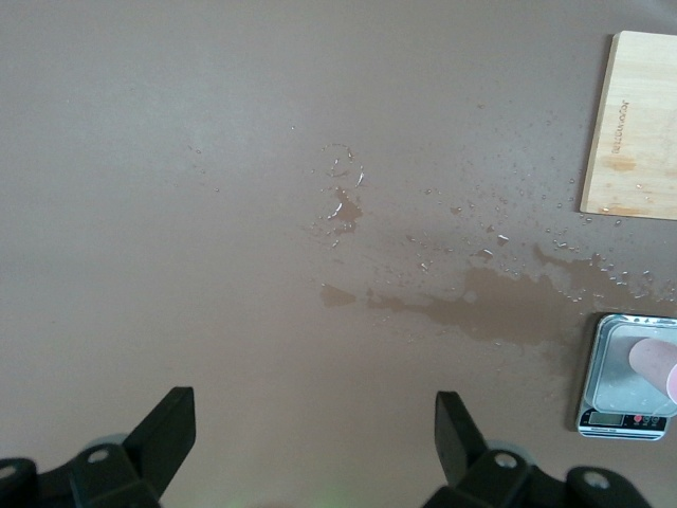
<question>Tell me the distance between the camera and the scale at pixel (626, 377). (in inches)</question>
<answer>23.9 in</answer>
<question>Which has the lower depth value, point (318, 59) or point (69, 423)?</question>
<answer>Point (318, 59)</answer>
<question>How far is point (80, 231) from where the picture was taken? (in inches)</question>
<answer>22.6 in</answer>
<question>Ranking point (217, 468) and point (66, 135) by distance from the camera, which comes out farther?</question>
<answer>Point (217, 468)</answer>
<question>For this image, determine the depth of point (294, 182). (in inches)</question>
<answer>22.5 in</answer>
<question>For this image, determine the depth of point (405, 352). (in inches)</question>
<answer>24.7 in</answer>
